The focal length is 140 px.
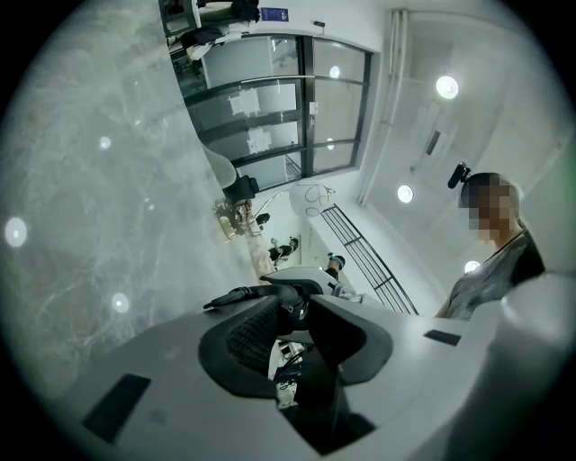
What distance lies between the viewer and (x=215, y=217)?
0.35 m

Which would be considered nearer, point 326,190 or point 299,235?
point 326,190

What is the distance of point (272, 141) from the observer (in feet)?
9.05

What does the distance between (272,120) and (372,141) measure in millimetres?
2971

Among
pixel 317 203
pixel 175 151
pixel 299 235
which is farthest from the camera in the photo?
pixel 299 235

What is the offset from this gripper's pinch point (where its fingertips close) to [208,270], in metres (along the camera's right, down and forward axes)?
(-0.151, 0.017, 0.100)

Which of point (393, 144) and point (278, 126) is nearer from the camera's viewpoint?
point (278, 126)

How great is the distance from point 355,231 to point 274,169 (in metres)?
3.04

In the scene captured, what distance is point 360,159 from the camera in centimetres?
382.1

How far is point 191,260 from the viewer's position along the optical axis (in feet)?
0.56

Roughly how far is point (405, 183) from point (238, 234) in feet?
15.38

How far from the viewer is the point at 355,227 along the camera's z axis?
414.5 centimetres

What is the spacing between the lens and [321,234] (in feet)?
13.24

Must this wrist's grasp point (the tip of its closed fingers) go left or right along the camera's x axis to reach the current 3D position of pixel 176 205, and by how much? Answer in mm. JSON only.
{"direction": "left", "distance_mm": 185}

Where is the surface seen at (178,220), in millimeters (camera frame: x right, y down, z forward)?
(-167, -15, 169)

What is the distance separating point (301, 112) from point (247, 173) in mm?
1881

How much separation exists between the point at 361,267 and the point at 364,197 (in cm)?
266.0

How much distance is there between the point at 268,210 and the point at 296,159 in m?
1.57

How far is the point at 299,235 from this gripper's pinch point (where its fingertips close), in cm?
523.5

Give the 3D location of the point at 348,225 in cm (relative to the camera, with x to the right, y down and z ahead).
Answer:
(187.9, -14.8, 425.3)

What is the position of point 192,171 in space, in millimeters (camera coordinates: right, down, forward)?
(-231, -137, 264)

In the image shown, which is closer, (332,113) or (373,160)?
(332,113)

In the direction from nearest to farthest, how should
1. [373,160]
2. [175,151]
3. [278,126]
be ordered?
[175,151], [278,126], [373,160]

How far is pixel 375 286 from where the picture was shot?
308.8 cm

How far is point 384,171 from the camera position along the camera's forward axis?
366.2cm

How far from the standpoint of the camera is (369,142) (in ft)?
10.81

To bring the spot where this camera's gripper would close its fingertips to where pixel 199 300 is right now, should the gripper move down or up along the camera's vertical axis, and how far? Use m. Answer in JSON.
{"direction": "down", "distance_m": 0.041}
